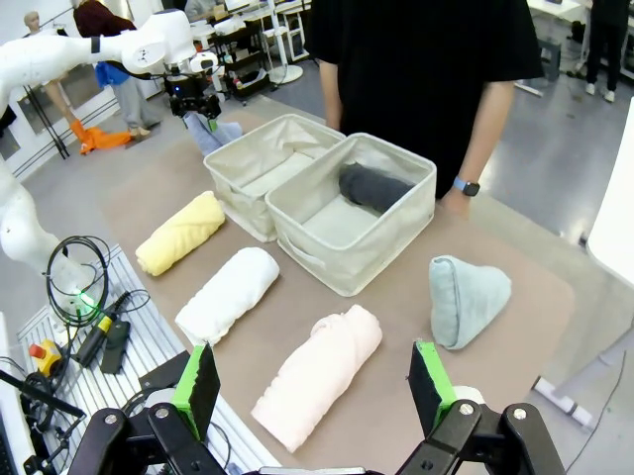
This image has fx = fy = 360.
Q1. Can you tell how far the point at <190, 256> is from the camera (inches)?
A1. About 31.0 inches.

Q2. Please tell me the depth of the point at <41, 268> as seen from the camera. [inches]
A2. 29.6 inches.

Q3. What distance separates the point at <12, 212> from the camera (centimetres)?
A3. It's 62.8 centimetres away.

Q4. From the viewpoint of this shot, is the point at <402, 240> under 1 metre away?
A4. yes

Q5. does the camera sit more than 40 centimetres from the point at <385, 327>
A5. yes

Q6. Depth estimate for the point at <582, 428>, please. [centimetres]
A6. It's 109.6 centimetres away.

